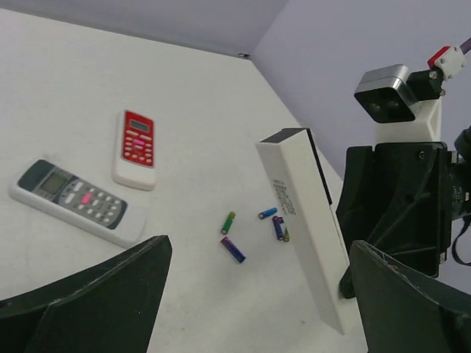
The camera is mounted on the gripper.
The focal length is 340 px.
In the camera view, does sliding the narrow white remote @ 46,187 toward the blue battery @ 225,241 mean moving it left or right?

right

If the image were spun a whole turn in its own plane, would the narrow white remote @ 46,187 lie to the right or left of the green-yellow battery @ 231,216?

left

In a top-to-bottom list of what's in the photo, would the narrow white remote @ 46,187 be placed ahead of the blue battery @ 225,241?

yes

Reading the photo row by row from the bottom, which of the blue battery @ 225,241 or the narrow white remote @ 46,187 would you reach first?

the blue battery

A rope from the camera is just long enough to reach the narrow white remote @ 46,187. Would it reach the green-yellow battery @ 231,216 too?

no

